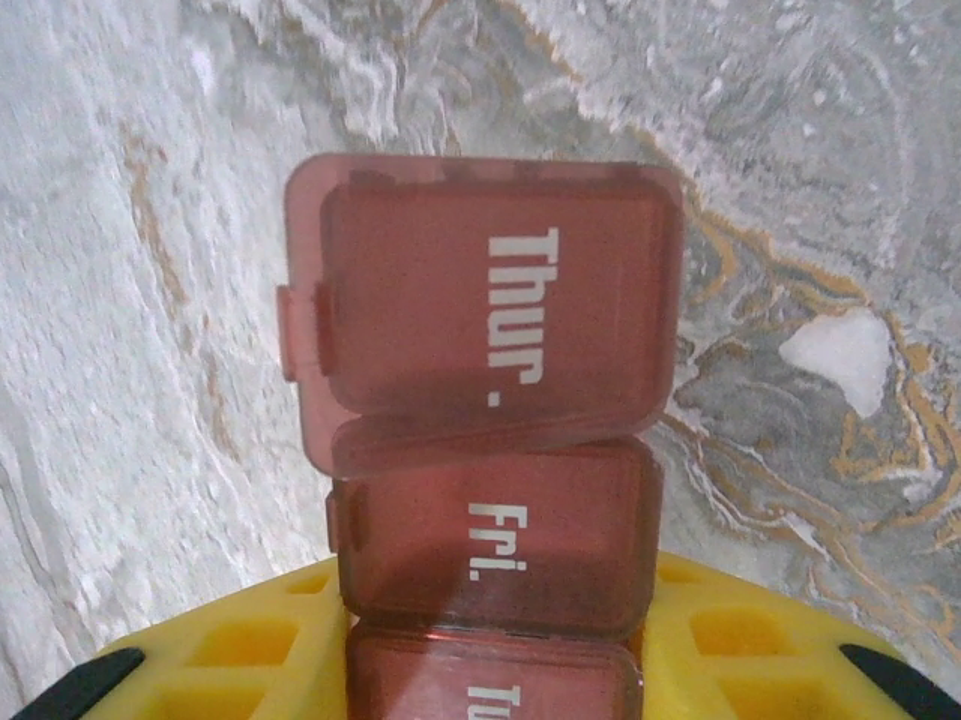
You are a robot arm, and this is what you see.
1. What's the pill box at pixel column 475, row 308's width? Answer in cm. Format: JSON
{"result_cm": 4.4}
